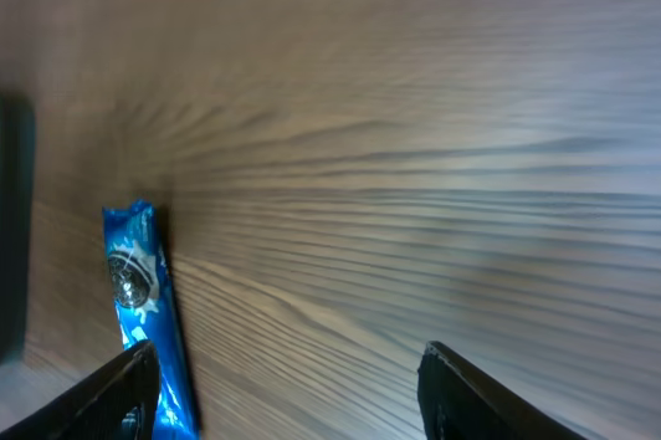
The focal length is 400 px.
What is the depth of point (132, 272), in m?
0.300
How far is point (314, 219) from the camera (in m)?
0.259
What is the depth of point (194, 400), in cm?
32.3
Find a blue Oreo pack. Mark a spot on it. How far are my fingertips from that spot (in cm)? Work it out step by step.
Where the fingertips would meet: at (286, 362), depth ≈ 9.5 cm
Blue Oreo pack: at (134, 252), depth ≈ 30.0 cm
Forward = object depth - fingertip depth = 30.0 - 9.5 = 20.5 cm
Right of the fingertips ≈ -11.4 cm
Down from the fingertips ≈ -0.6 cm
Distance = √(forward² + right² + down²) = √(20.5² + (-11.4)² + (-0.6)²) = 23.5 cm
